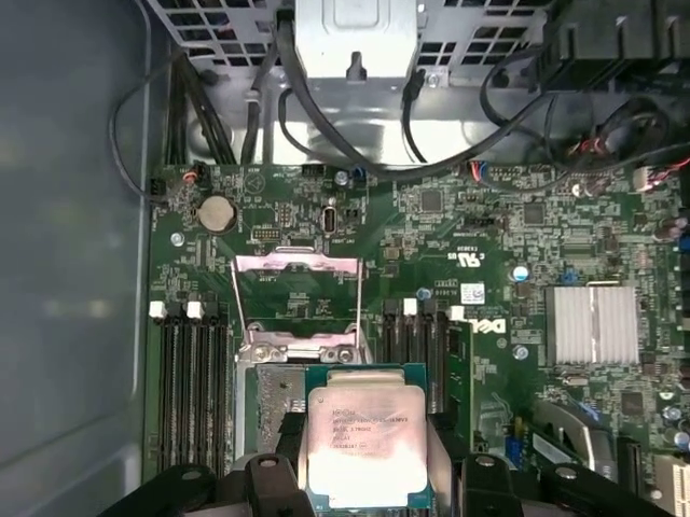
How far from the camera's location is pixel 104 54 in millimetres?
204

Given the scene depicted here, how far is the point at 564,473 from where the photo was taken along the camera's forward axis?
0.342ft

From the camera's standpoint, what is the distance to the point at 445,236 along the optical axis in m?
0.243

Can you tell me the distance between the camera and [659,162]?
240mm

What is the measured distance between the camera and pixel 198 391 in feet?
0.776

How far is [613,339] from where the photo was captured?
8.88 inches

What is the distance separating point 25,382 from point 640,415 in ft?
0.964

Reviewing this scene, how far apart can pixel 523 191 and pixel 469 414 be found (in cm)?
12.1

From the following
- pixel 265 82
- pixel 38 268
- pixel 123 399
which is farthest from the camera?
pixel 265 82

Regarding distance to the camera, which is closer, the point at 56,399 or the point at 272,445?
the point at 56,399

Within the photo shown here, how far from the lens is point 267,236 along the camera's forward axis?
0.245 m

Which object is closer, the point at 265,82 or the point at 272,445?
the point at 272,445

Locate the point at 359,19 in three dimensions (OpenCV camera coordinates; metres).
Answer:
(0.007, -0.096, 0.168)

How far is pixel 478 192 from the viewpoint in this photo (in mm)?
245

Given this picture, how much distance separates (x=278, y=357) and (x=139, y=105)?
160mm

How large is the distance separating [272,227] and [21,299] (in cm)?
12.5

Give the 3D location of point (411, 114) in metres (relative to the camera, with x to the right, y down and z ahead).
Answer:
(0.042, -0.091, 0.261)
